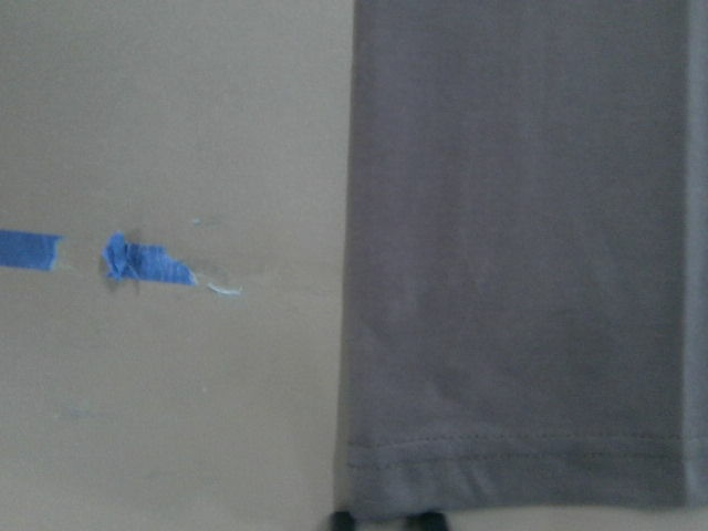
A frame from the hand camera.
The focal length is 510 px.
Compute the norm of the vector from the spot at (291, 480) to the spot at (584, 403). (in millimetres) Roughly is fine. 93 mm
What distance is the spot at (251, 85) from the camera at? (in millimetres) Roughly is fine. 150 mm
the depth at the spot at (28, 73)? (in millimetres) Roughly is fine. 144 mm
Where along the depth axis is the spot at (584, 403), counting from the camera? (in millimetres) Roughly is fine. 160 mm
Looking at this photo, what's the depth of the spot at (162, 231)? (in millimetres) Roughly is fine. 148 mm
